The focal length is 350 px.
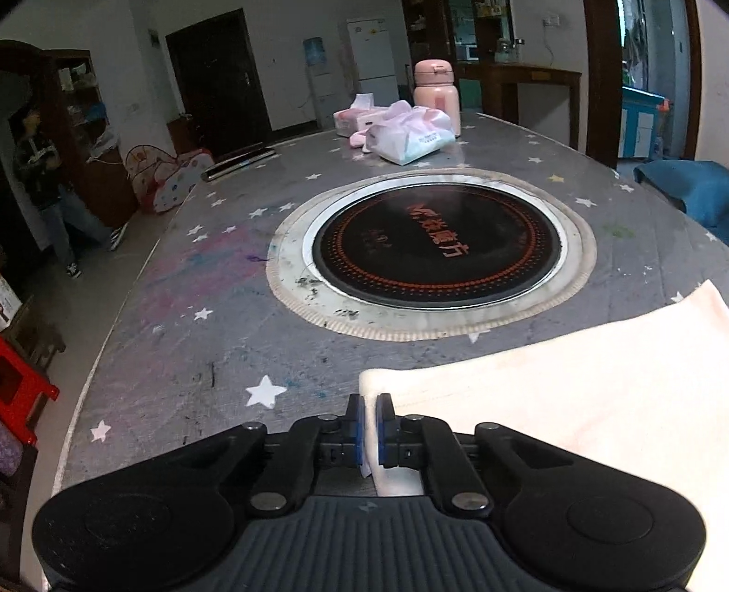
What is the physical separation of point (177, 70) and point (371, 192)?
4.684 metres

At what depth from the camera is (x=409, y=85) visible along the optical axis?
12.972ft

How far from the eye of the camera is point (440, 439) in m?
0.088

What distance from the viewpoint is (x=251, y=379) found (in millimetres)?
208

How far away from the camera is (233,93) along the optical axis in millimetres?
3679

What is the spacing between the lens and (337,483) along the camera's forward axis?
0.143 metres

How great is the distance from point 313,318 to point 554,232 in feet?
0.772

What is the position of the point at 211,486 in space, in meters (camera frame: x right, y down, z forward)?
(-0.033, 0.040, 0.059)

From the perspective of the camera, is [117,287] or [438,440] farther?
[117,287]

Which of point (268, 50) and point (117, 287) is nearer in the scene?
point (117, 287)

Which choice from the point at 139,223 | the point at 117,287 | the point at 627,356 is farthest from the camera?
the point at 139,223

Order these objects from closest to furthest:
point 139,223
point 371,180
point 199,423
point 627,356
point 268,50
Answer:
1. point 627,356
2. point 199,423
3. point 371,180
4. point 139,223
5. point 268,50

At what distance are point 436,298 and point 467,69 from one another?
7.233 feet

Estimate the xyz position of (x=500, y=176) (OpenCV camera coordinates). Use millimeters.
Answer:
(176, -158, 408)

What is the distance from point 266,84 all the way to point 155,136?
156.8 cm

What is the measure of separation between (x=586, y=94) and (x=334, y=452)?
8.489 feet

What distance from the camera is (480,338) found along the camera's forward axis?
20.4cm

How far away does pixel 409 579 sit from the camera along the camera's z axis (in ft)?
0.124

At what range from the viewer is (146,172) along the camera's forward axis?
9.921ft

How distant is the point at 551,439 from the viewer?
13.3cm

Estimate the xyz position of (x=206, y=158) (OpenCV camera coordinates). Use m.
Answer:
(-1.455, -1.294, 2.782)

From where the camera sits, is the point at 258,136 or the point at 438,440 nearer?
the point at 438,440

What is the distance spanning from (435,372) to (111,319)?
2026 mm
